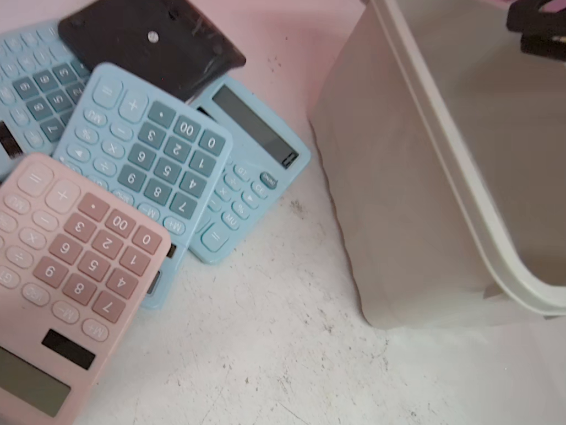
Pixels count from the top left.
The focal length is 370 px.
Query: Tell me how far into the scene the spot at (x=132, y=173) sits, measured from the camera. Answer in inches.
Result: 10.3
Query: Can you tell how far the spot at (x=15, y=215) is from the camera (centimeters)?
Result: 21.2
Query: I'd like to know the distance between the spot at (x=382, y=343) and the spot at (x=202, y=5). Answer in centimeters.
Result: 42.1
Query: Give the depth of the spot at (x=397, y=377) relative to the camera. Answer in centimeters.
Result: 34.6
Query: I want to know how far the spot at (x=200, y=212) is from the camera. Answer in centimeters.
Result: 27.9
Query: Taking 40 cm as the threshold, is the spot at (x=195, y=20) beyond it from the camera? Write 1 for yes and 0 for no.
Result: 0
